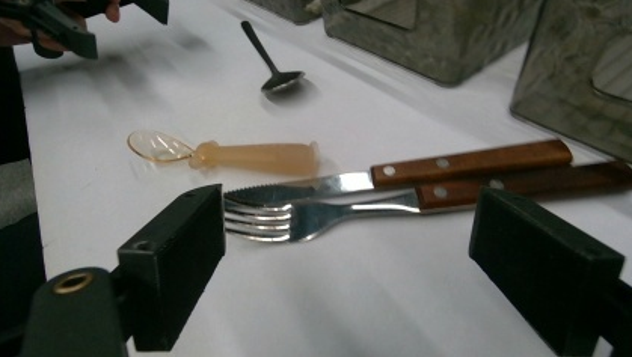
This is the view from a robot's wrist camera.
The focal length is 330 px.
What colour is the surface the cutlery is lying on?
The surface is white.
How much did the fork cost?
Can't tell from the photo.
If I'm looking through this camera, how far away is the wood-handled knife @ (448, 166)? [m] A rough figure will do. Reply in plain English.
About 0.17 meters.
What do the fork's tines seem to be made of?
Shiny metal, probably steel.
